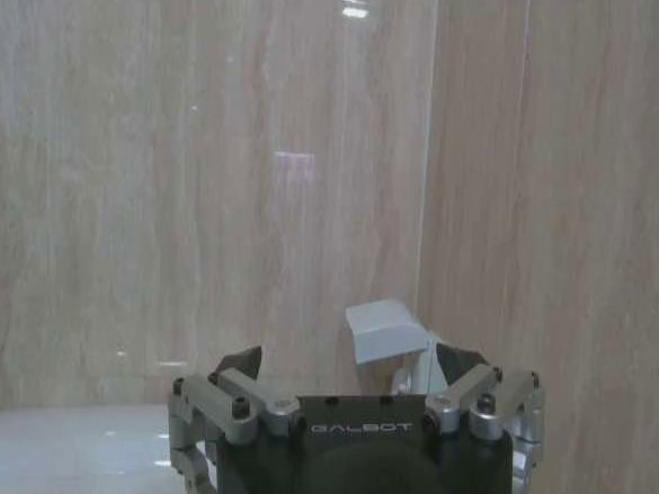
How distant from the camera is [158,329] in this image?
62.2 centimetres

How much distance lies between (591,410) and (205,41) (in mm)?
636

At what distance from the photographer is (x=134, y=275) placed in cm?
60.8

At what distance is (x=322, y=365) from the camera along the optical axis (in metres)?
0.68

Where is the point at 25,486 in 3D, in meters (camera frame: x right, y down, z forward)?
(-0.338, 0.200, 0.406)

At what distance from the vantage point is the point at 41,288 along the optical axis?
1.926 ft

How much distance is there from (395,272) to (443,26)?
361mm

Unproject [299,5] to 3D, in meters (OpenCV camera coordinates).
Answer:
(-0.051, -0.310, 0.614)

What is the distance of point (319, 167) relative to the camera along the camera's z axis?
645mm

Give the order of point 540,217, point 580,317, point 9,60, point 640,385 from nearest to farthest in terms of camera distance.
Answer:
point 640,385 < point 580,317 < point 540,217 < point 9,60

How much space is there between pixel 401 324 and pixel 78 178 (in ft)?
1.77

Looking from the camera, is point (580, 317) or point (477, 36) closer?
point (580, 317)

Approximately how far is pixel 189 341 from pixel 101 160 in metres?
0.26

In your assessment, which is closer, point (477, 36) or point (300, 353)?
point (477, 36)

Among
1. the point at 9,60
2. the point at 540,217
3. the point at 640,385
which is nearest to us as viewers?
the point at 640,385

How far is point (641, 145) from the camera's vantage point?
1.000 feet

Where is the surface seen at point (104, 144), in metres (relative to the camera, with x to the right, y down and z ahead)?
(-0.360, -0.123, 0.580)

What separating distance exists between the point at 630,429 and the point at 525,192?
21.7 cm

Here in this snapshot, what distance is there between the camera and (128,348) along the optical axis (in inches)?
24.27

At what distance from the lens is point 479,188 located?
53.4 centimetres

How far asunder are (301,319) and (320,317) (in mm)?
35

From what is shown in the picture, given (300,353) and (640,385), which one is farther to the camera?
(300,353)

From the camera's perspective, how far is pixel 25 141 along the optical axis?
56.4 cm
